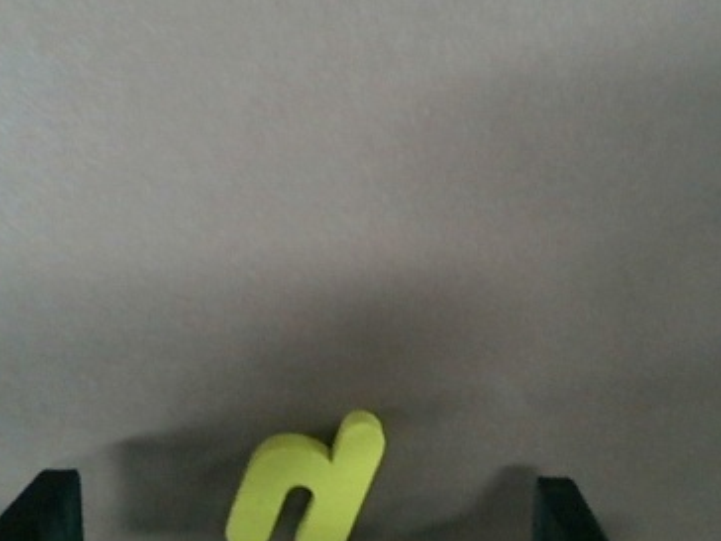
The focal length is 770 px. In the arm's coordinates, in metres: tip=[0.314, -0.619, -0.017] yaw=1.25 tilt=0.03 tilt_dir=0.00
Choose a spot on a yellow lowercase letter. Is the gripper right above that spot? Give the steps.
Yellow lowercase letter: pixel (337, 494)
Spot straight below the gripper: (308, 512)
Error right in the image ≈ 0.007 m
Error up in the image ≈ 0.012 m
Image right, in the arm's axes = (cos(yaw), sin(yaw)) = (cos(1.25), sin(1.25)) = (0.315, 0.949)
Image up, in the arm's axes = (-sin(yaw), cos(yaw)) = (-0.949, 0.315)
Move = error right × image right + error up × image up = 0.007 × (0.315, 0.949) + 0.012 × (-0.949, 0.315) = (-0.009, 0.010) m
Target = tip + move = (0.314, -0.619) + (-0.009, 0.010) = (0.305, -0.609) m
Length of the move = √((-0.009)² + 0.010²) = 0.013 m
Lined up (within 0.02 m)? 0.013 < 0.02, so yes
